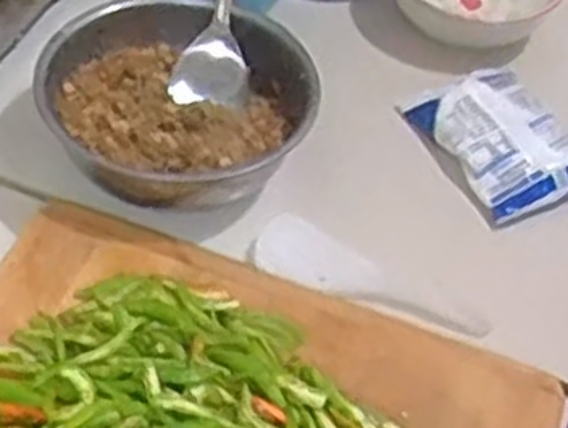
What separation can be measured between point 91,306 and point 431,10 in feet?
1.749

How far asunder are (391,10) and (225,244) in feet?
1.266

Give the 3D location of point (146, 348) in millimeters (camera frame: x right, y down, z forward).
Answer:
(-98, 95, 723)

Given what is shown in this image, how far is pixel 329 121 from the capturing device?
1.017 m

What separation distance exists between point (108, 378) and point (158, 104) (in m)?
0.314

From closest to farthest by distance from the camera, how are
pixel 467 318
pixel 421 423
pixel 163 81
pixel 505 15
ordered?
pixel 421 423 < pixel 467 318 < pixel 163 81 < pixel 505 15

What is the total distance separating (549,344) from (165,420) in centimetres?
35.9

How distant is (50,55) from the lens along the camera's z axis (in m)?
0.896

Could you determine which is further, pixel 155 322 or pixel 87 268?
pixel 87 268

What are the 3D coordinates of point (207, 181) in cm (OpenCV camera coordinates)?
(-6.3, -2.6, 85.1)

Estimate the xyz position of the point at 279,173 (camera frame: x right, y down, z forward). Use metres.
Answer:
(-0.005, -0.037, 0.981)

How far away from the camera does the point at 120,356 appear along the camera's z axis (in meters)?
0.714

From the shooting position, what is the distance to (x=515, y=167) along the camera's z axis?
0.958m

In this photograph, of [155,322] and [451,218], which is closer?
[155,322]

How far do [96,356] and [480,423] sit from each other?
0.281 meters

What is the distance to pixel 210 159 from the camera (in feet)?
2.876

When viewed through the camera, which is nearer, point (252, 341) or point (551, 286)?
point (252, 341)

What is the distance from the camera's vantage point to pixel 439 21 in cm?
111.7

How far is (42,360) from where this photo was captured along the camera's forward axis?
723 millimetres

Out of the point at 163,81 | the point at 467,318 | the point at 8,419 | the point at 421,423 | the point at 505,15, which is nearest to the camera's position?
the point at 8,419

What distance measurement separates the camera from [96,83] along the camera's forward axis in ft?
3.027

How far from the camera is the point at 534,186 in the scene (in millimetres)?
951

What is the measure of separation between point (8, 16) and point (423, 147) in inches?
17.58
